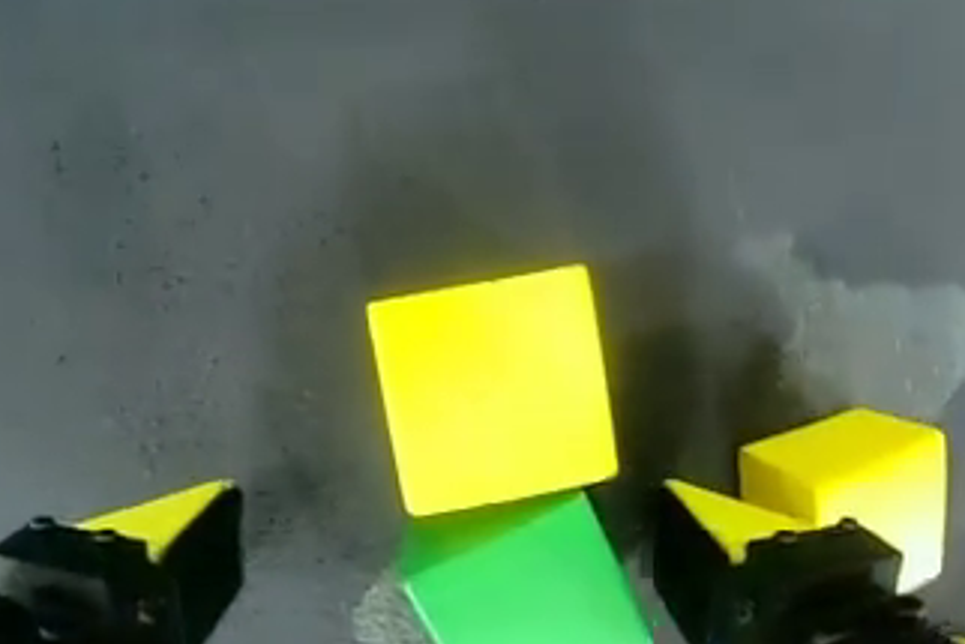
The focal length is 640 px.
- In screen terms, is the yellow cube seen at (492, 363) up or down from the green cube seen at (519, 588)?
A. down B. up
- B
- Is the yellow cube seen at (492, 363) over 6.4 centimeters across?
A. Yes B. No
- B
